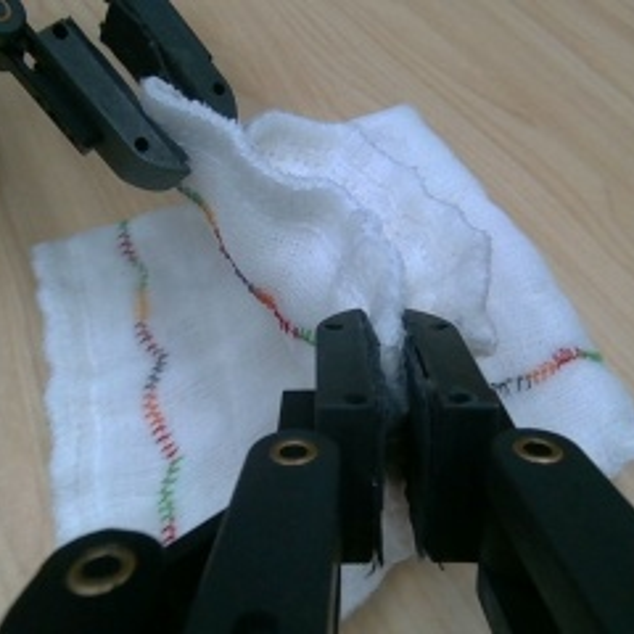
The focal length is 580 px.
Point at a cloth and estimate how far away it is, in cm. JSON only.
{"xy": [342, 217], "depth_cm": 10.1}
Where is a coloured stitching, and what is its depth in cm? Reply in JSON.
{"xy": [151, 389], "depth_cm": 17.0}
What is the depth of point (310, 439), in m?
0.069
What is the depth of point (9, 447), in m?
0.160
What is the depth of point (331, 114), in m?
0.246
